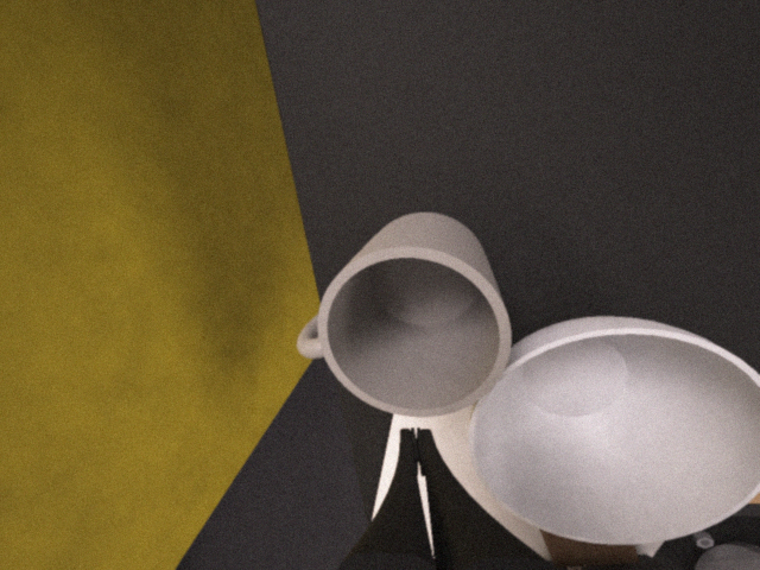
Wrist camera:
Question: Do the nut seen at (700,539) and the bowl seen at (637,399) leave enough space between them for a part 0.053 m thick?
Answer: Yes.

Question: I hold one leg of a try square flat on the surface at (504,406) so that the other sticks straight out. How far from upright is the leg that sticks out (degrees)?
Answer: 50 degrees.

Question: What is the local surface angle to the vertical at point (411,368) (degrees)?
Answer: 1 degree.

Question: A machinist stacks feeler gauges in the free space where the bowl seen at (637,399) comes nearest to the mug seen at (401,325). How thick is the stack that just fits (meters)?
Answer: 0.009 m.

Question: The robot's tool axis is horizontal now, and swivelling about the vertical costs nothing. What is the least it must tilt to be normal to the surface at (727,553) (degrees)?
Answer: 0 degrees.

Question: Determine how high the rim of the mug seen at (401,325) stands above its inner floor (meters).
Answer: 0.077 m.

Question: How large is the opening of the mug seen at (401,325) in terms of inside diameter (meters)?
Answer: 0.072 m.

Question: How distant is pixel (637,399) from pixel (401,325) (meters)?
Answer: 0.150 m.

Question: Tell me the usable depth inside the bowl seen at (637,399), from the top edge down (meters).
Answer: 0.058 m.

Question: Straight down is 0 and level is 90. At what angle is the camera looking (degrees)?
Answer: 24 degrees.

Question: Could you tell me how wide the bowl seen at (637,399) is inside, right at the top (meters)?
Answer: 0.129 m.

